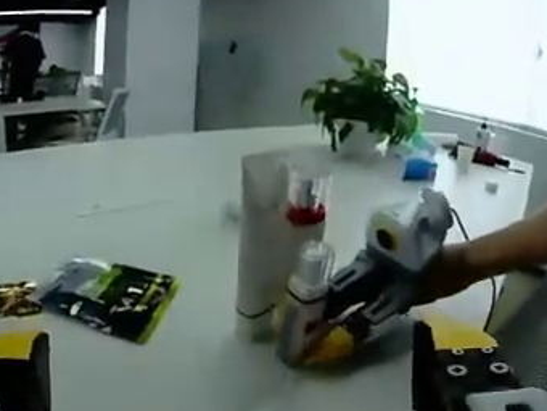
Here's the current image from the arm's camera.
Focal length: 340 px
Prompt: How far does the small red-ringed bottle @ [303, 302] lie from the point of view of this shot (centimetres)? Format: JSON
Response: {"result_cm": 27.3}

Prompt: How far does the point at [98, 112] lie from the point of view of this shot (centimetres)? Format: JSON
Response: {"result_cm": 229.5}

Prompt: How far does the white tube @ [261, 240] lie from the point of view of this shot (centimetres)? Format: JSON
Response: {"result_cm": 28.6}

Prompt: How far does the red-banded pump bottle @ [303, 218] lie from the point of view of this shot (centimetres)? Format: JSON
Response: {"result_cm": 31.1}

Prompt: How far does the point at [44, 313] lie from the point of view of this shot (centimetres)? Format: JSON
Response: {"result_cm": 29.8}

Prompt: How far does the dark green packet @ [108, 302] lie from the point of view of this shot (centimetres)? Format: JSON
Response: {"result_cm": 33.9}

